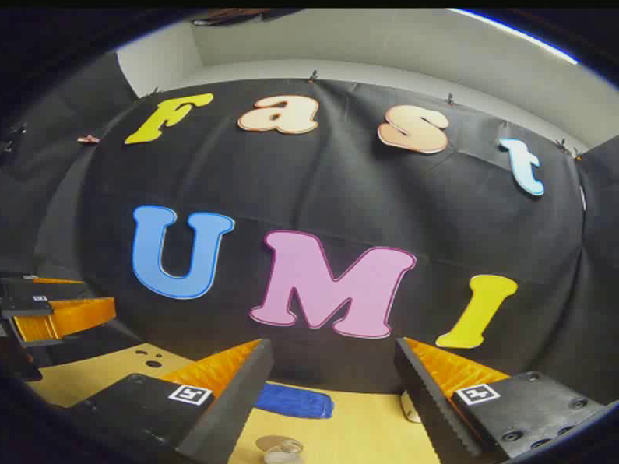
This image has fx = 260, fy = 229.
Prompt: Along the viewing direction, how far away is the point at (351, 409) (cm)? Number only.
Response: 64.0

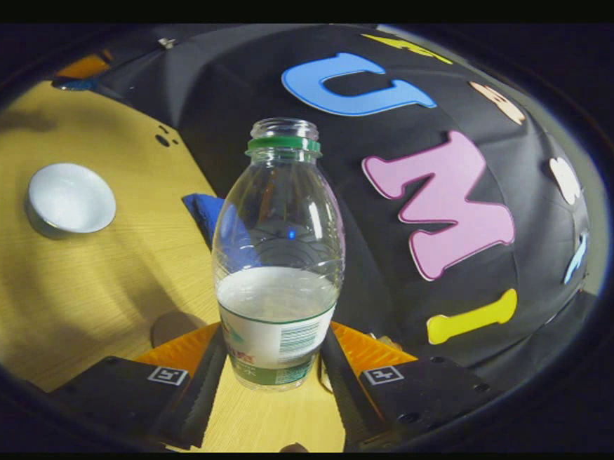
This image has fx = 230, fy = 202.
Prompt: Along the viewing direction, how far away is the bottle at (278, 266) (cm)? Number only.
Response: 8.7

